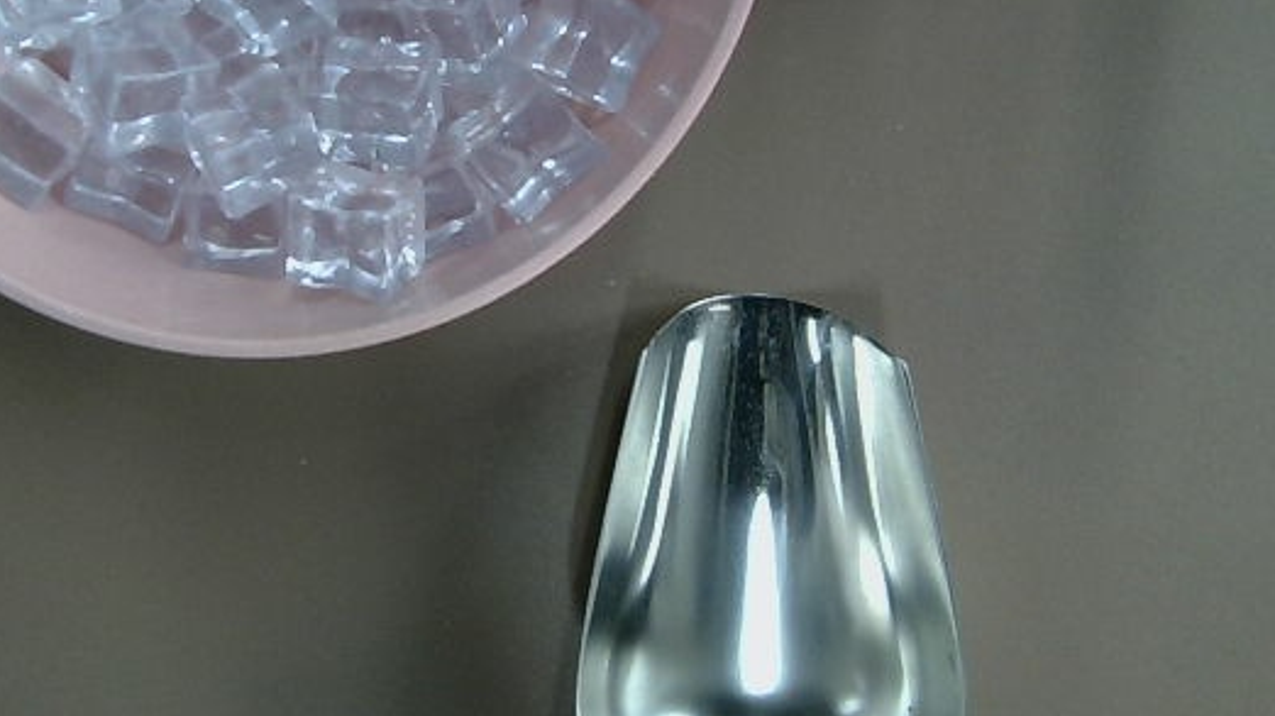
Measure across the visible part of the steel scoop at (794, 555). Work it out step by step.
Actual size ≈ 9.2 cm
Opposite edges: (594, 555), (944, 555)
Size in the image = 944 − 594 = 350 px
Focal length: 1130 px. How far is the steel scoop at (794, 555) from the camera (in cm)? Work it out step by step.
Distance from the camera = focal length × actual size / size in the image = 1130 × 9.2 / 350 = 29.7 cm
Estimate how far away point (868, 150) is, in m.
0.31
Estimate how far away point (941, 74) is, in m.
0.31
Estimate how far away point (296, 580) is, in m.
0.32
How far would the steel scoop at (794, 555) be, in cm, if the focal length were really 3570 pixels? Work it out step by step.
Distance from the camera = focal length × actual size / size in the image = 3570 × 9.2 / 350 = 93.8 cm
